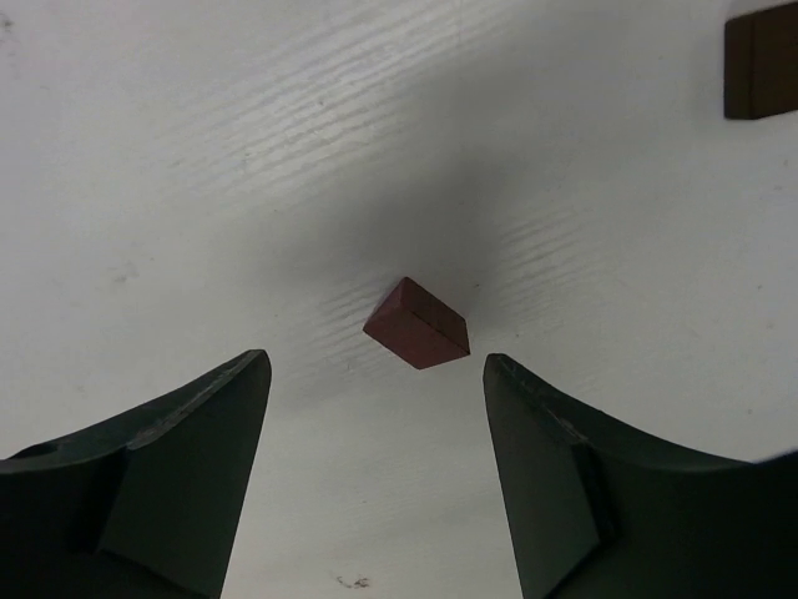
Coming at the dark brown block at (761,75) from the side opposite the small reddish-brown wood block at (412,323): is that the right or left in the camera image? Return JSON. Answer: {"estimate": "right"}
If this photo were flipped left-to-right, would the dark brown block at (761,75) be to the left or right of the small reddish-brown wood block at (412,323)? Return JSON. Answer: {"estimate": "left"}
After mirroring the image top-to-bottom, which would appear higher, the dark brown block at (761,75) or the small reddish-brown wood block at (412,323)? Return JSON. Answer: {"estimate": "the small reddish-brown wood block"}
